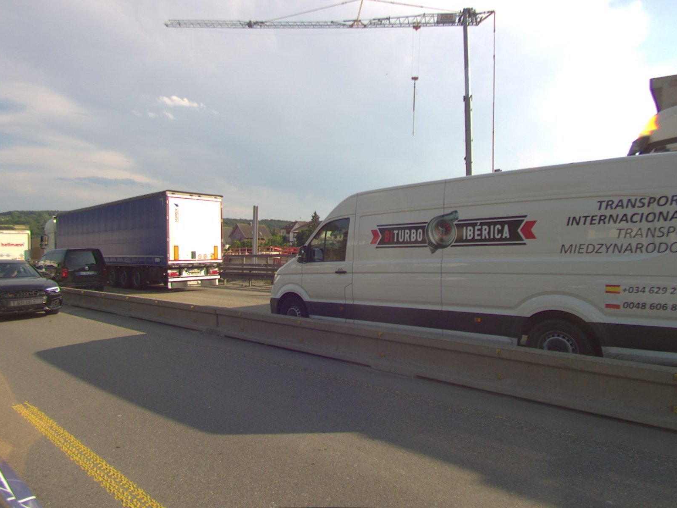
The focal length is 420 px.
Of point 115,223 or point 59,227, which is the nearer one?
point 115,223

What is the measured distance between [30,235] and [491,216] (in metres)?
42.8

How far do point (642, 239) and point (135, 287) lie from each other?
62.4 ft

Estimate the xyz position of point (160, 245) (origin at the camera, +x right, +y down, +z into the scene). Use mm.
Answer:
(-7042, -318, 16528)

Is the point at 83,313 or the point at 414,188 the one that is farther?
the point at 83,313

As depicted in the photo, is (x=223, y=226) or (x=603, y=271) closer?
(x=603, y=271)

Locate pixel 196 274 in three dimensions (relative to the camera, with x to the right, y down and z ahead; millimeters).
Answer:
(-5813, 804, 17071)

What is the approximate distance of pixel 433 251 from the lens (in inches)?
236

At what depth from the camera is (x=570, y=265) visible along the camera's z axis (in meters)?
4.87

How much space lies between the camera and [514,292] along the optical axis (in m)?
5.23

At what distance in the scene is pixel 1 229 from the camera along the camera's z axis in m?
32.9

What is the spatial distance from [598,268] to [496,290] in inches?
44.4

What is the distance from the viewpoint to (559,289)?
16.1ft

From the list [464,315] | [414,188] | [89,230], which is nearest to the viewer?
[464,315]

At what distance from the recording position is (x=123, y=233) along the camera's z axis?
18.8 meters

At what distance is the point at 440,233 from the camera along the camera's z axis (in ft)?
19.7

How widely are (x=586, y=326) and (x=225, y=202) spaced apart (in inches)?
612

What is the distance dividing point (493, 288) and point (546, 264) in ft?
2.23

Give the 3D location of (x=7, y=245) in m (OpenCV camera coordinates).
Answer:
(-28.48, -0.70, 35.57)

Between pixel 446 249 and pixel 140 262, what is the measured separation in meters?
15.5

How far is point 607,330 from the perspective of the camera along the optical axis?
15.2 ft

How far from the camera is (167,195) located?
1616 centimetres

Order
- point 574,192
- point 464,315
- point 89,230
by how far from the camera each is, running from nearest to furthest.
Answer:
point 574,192, point 464,315, point 89,230
